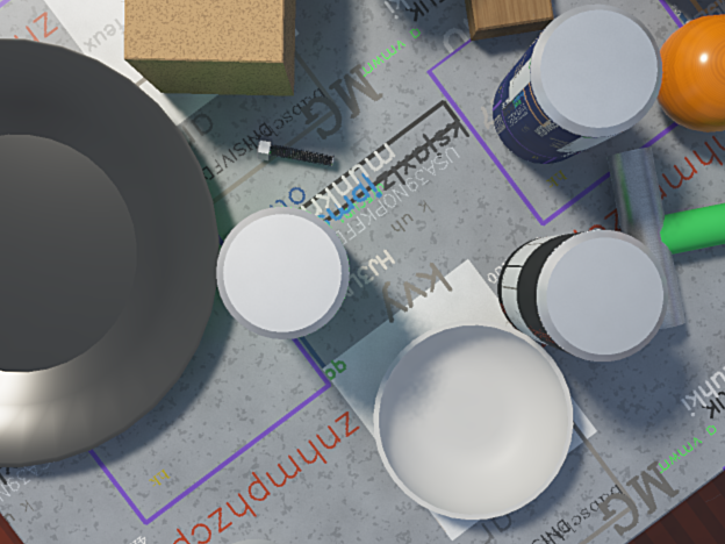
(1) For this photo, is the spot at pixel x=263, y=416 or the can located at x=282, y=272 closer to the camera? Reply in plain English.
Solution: Between the spot at pixel x=263, y=416 and the can located at x=282, y=272, the one closer to the camera is the can located at x=282, y=272.
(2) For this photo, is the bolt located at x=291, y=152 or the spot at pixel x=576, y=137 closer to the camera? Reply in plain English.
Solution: Between the bolt located at x=291, y=152 and the spot at pixel x=576, y=137, the one closer to the camera is the spot at pixel x=576, y=137.
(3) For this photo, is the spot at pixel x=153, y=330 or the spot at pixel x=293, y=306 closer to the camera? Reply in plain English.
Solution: Between the spot at pixel x=153, y=330 and the spot at pixel x=293, y=306, the one closer to the camera is the spot at pixel x=293, y=306.
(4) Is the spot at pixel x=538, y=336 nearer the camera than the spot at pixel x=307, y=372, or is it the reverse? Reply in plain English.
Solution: For the spot at pixel x=538, y=336 versus the spot at pixel x=307, y=372, closer to the camera is the spot at pixel x=538, y=336.
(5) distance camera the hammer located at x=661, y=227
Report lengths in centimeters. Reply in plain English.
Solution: The range from the camera to the hammer located at x=661, y=227 is 52.0cm.
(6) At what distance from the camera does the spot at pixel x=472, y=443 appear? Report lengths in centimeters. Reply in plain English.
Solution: Seen from the camera, the spot at pixel x=472, y=443 lies at a depth of 54.0cm.
